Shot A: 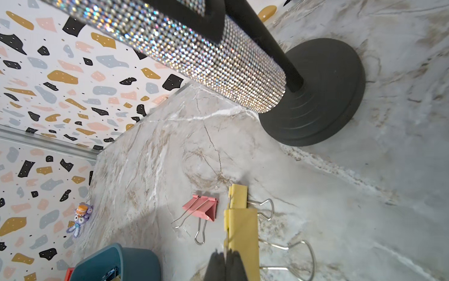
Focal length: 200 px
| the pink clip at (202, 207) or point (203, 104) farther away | point (203, 104) |
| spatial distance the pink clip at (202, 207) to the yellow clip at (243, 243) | 0.160 metres |
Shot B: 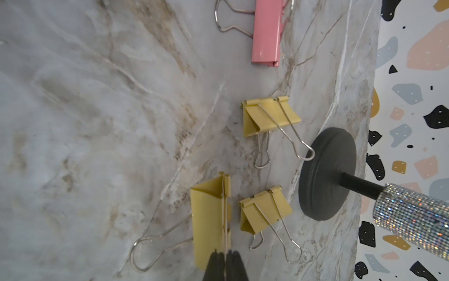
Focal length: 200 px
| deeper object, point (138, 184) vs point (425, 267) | point (425, 267) |
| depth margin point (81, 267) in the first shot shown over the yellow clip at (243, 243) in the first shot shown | 0.269 metres |
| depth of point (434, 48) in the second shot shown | 0.281 metres |
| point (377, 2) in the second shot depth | 0.271 metres |
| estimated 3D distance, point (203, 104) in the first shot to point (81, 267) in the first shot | 0.373 metres |
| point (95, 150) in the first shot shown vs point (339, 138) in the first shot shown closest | point (339, 138) in the first shot shown |
